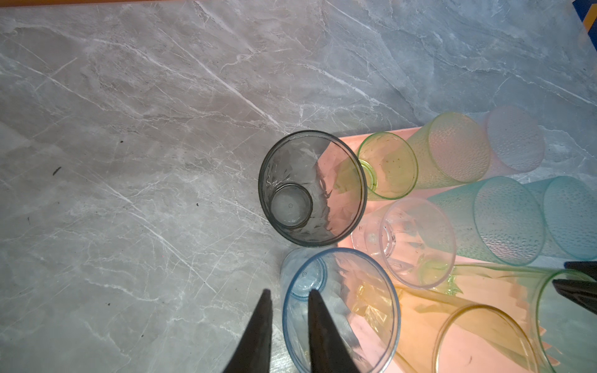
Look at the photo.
### From where the camera stands, is the point at (267, 274) or the point at (203, 15) closer?
the point at (267, 274)

### What's the camera depth reading for the point at (199, 38)?
32.0 cm

### distance from the point at (175, 44) to the point at (447, 180)?
39.9 cm

